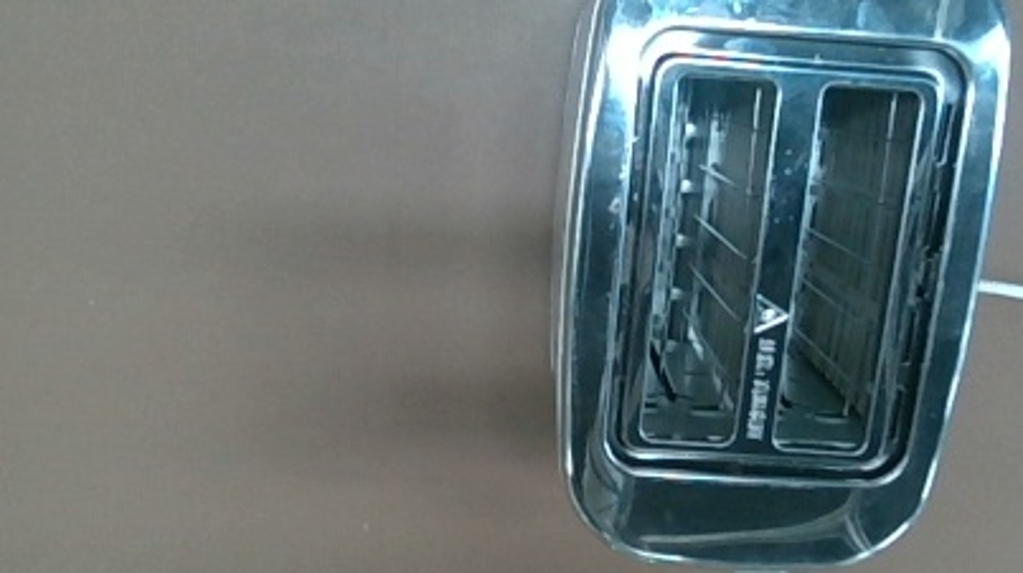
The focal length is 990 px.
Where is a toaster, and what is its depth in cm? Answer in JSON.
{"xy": [783, 270], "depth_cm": 36.6}
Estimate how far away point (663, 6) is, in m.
0.342
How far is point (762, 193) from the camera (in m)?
0.362
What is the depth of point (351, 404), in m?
0.568
